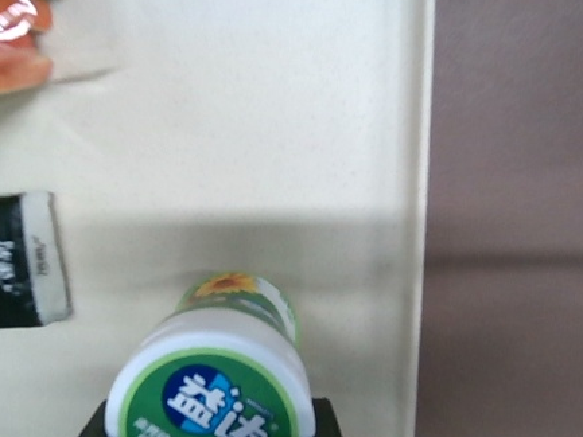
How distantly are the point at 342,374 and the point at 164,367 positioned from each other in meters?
0.111

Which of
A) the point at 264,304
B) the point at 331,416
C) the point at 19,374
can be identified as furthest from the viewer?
the point at 19,374

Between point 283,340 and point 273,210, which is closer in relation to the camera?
point 283,340

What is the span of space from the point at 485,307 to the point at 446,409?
0.155 ft

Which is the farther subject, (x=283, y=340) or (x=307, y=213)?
(x=307, y=213)

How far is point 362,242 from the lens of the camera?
0.211 m

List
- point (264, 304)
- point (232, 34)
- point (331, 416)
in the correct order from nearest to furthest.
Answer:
1. point (331, 416)
2. point (264, 304)
3. point (232, 34)

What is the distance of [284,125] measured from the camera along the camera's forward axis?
0.207m

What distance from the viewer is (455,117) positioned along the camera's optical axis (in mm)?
204

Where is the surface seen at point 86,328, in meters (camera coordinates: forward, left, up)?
(0.225, 0.092, -0.050)

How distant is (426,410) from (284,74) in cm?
15.1

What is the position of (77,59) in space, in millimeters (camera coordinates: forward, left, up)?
(208, 87, 65)

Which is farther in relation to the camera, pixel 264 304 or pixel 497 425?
pixel 497 425

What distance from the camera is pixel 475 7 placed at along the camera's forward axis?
19.7 centimetres

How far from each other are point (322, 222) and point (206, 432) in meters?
0.104

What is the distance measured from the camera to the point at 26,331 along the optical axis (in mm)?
228

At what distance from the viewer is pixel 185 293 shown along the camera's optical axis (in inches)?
8.46

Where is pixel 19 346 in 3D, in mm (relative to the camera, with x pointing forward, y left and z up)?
(229, 126, -59)

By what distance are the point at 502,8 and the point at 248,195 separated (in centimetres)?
11.6

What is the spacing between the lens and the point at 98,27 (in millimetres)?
206

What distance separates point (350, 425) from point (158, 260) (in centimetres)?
10.9

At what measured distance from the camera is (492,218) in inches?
8.19

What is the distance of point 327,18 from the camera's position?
200mm
